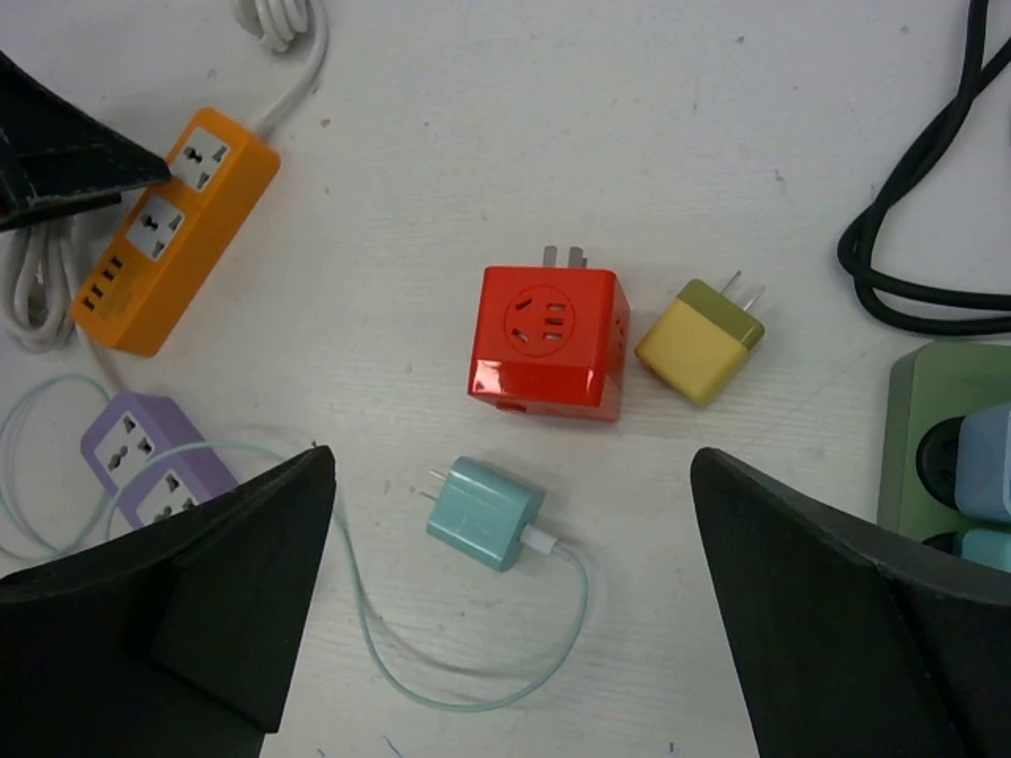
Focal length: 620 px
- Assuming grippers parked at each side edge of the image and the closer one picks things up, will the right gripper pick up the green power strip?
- yes
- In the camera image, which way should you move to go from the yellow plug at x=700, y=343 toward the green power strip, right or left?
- right
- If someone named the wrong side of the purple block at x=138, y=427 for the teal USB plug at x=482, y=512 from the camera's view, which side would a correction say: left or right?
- right
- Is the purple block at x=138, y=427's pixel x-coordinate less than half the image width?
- yes
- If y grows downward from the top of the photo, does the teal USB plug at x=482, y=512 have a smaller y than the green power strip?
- no
